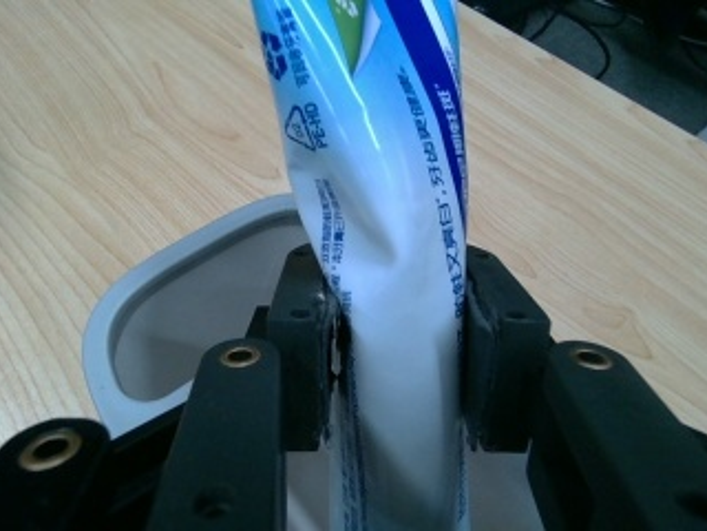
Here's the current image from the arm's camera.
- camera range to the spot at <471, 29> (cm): 37.7
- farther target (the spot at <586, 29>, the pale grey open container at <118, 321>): spot at <586, 29>
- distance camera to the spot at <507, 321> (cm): 7.5
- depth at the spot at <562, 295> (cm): 25.4
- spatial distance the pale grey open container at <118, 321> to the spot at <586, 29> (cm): 178.5
